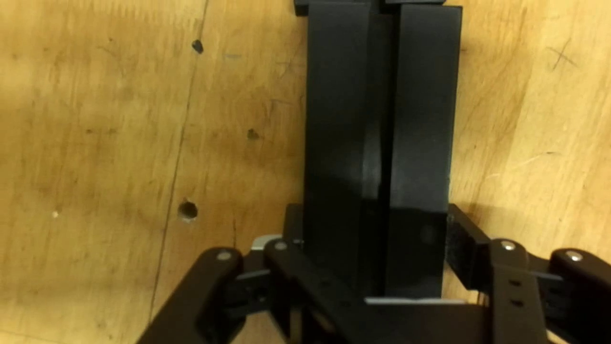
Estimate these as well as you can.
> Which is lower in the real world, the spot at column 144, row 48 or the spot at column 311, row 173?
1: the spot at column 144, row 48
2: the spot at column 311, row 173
1: the spot at column 144, row 48
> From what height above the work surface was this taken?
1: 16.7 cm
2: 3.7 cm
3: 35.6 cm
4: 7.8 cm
1: 16.7 cm
